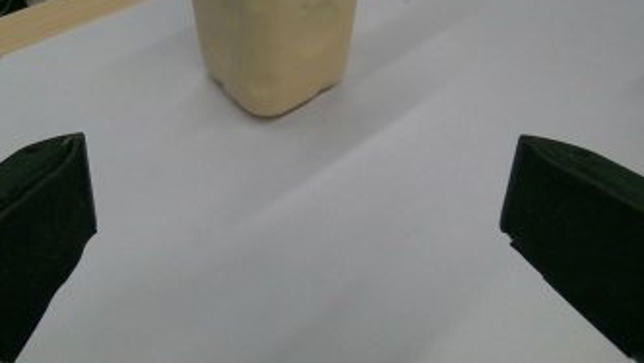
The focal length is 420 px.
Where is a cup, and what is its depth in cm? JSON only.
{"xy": [278, 14], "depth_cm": 21.2}
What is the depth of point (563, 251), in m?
0.077
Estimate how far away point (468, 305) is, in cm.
19.7
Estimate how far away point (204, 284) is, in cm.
20.6
